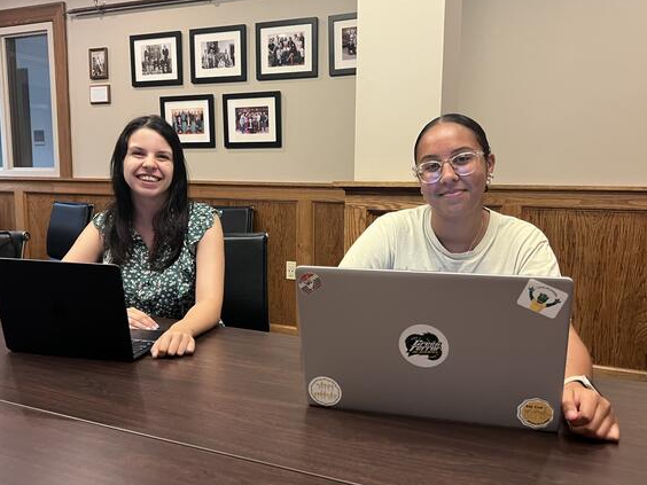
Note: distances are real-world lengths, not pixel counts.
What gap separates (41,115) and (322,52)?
2297 mm

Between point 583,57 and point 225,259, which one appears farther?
point 583,57

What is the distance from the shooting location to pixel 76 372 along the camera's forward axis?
3.50 ft

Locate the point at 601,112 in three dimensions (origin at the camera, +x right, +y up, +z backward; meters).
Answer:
(1.29, 0.60, -2.64)

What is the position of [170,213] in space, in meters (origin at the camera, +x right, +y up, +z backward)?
(-0.47, 0.09, -1.71)

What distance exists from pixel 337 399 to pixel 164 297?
0.89 meters

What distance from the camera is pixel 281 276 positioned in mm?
3390

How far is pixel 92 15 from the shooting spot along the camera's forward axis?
371 centimetres

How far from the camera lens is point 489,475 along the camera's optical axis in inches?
28.3

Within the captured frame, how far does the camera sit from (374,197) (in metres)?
2.48

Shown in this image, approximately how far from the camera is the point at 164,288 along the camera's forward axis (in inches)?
64.5

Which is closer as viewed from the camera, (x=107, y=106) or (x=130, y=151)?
(x=130, y=151)

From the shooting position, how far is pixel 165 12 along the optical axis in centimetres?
349

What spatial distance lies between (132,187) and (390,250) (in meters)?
0.81

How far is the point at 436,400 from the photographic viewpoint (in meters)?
0.85

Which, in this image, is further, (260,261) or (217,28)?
(217,28)

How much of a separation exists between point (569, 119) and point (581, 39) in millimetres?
363

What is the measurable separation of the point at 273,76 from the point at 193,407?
2.67m

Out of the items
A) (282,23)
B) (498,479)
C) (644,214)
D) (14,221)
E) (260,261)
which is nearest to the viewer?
(498,479)

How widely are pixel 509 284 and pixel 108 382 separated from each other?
0.72m

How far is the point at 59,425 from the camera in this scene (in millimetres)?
842

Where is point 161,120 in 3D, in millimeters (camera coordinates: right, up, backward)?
(-516, 386, -1773)

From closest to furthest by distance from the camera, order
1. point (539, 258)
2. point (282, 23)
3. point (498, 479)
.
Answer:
point (498, 479) < point (539, 258) < point (282, 23)
